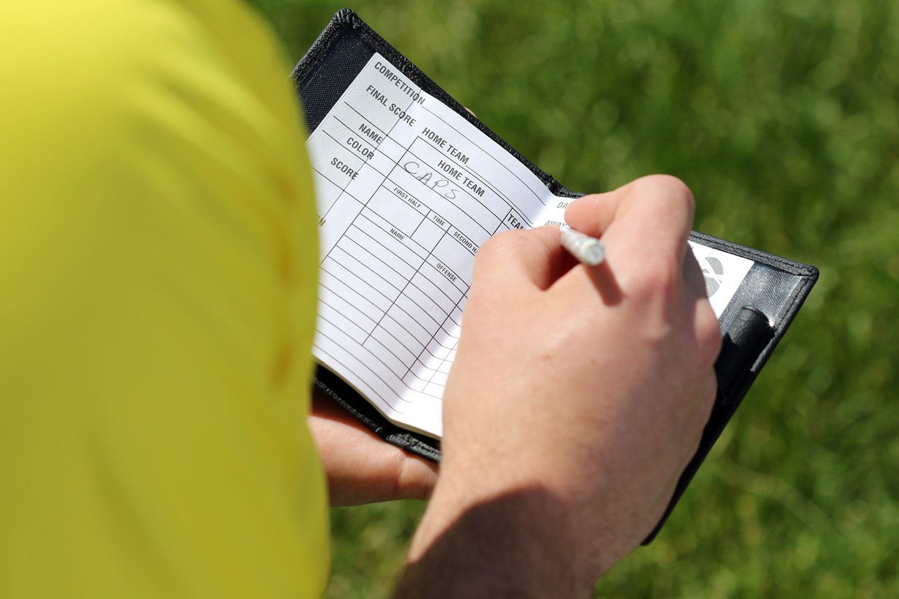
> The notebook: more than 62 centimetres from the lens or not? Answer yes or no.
no
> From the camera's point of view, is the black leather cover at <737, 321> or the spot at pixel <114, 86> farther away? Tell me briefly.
The black leather cover at <737, 321> lies farther out.
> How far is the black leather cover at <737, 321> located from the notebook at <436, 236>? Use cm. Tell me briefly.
Roughly 10.4 centimetres.
